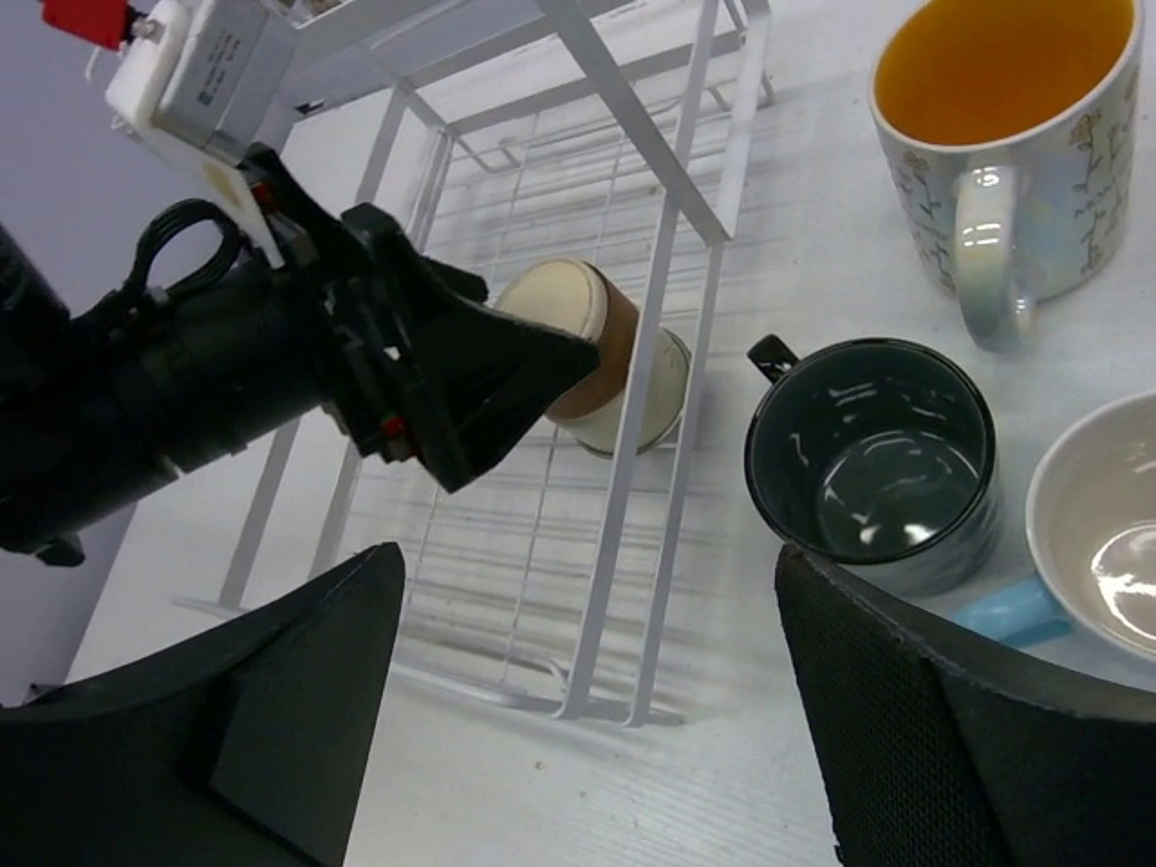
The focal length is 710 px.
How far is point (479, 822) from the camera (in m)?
0.40
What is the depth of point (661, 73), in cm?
52.7
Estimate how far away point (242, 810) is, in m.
0.08
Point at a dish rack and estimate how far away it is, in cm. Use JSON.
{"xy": [539, 586], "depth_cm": 42.9}
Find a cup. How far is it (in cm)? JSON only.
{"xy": [869, 459], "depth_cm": 33.4}
